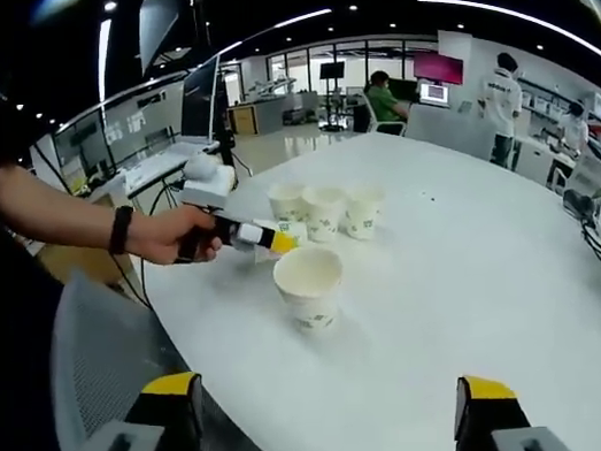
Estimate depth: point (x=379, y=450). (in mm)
151 mm

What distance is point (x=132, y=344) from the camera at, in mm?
237 mm

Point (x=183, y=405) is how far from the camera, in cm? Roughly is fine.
6 cm

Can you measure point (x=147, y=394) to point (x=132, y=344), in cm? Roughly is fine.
25 cm

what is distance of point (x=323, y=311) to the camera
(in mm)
244 mm

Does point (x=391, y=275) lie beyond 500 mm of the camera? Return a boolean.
false

